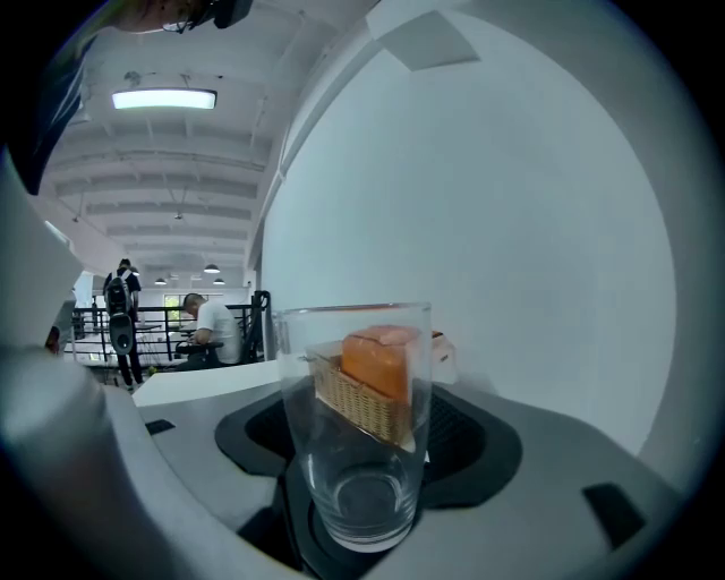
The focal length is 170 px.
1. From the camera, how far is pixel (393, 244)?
35.1 cm
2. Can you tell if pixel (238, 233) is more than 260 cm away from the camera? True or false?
true
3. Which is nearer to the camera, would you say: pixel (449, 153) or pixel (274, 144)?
pixel (449, 153)
